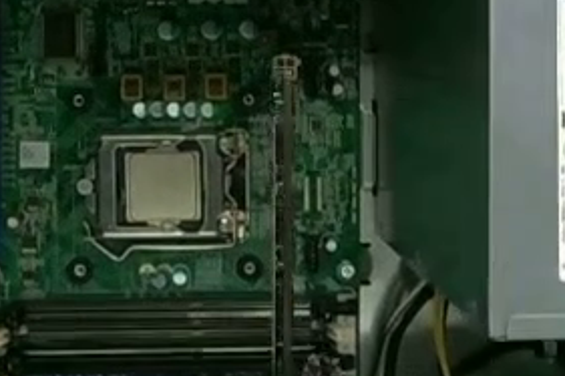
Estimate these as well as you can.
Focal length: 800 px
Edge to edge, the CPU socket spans 0.065m.
